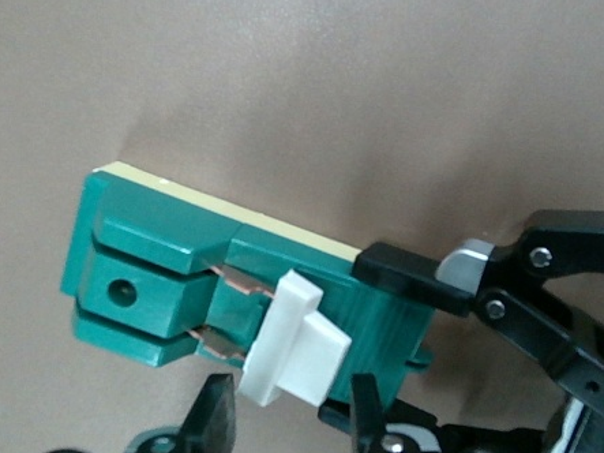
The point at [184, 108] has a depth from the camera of 18 cm.
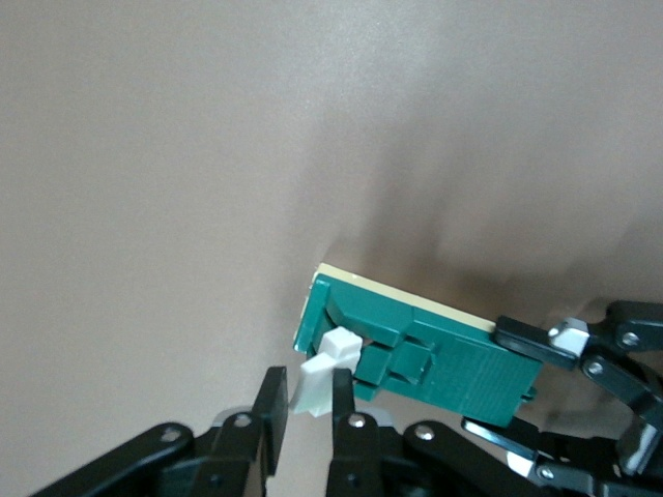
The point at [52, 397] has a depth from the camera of 28 cm.
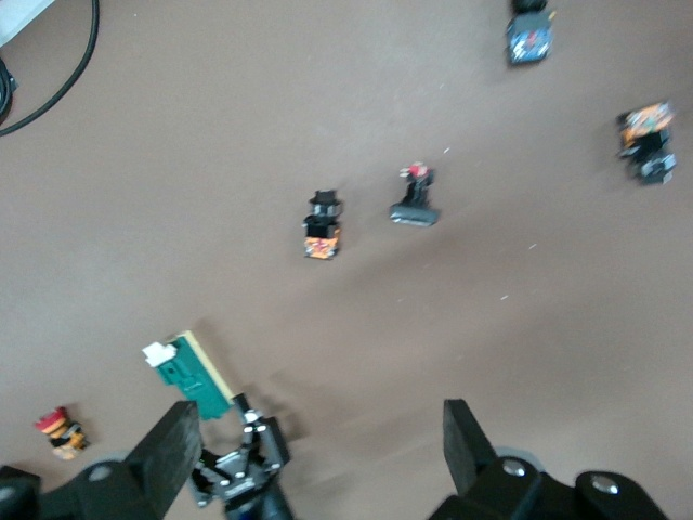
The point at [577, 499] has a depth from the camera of 10 cm.
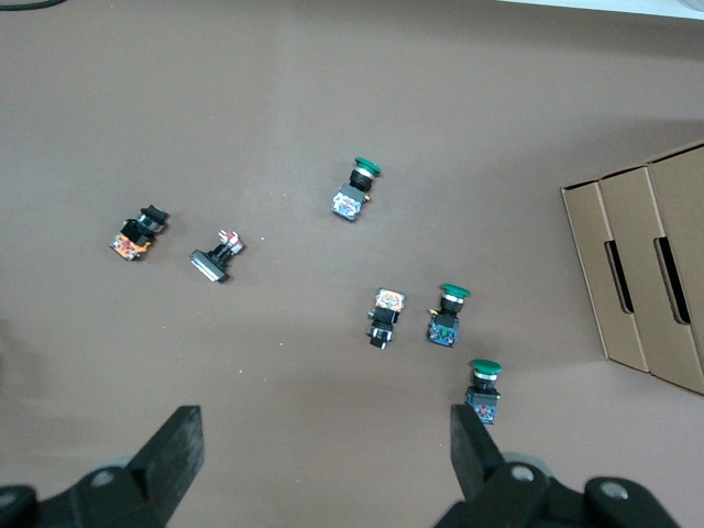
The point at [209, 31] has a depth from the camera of 58 cm.
